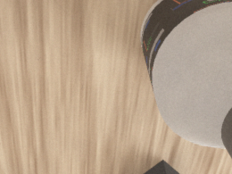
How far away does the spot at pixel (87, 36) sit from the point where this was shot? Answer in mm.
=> About 226 mm.
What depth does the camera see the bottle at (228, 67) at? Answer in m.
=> About 0.098 m.
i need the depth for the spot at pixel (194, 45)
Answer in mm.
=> About 109 mm.
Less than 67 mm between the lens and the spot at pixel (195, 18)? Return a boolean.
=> False
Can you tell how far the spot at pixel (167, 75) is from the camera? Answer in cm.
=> About 11.7 cm.
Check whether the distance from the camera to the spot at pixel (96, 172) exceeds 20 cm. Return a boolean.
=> True
